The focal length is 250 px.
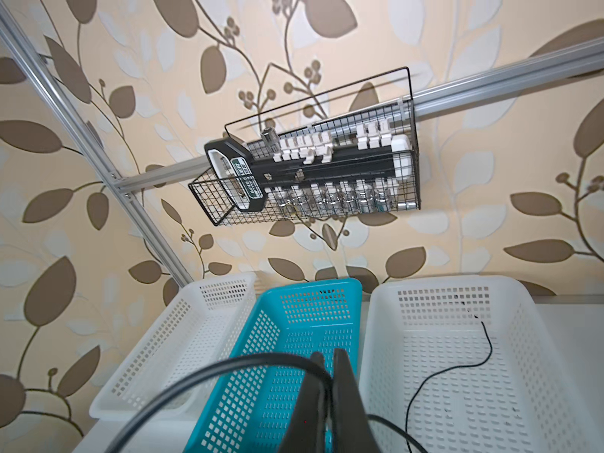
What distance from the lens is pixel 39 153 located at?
27.01 inches

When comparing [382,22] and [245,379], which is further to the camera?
[245,379]

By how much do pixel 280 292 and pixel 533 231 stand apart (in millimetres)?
539

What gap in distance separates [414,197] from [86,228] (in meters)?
0.84

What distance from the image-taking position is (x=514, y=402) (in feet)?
1.19

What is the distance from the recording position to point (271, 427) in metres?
0.49

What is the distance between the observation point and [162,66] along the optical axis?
1.823 feet

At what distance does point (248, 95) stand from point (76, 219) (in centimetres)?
57.8

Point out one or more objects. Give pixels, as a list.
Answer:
- black cable (210, 369)

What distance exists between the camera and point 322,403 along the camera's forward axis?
0.07 meters

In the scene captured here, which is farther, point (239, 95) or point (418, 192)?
point (239, 95)

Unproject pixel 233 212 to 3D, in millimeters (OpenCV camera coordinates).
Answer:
(-130, -26, 514)

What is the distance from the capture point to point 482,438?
13.67 inches

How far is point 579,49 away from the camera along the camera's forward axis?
0.917 feet

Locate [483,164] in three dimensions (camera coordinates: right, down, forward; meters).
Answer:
(0.317, -0.101, 0.411)

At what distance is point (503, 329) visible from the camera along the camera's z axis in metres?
0.43

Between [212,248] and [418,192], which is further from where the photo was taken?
[212,248]

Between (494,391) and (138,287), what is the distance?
3.068ft
